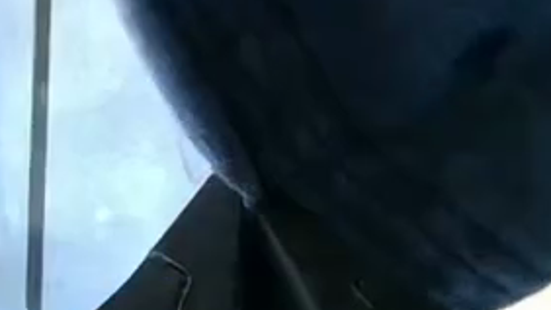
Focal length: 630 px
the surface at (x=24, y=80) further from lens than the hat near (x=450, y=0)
yep

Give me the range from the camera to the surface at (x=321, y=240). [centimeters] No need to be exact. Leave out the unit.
8

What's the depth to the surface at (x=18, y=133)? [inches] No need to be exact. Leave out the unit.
75

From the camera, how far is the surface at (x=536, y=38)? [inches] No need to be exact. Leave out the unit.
5

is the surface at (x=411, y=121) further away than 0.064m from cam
yep

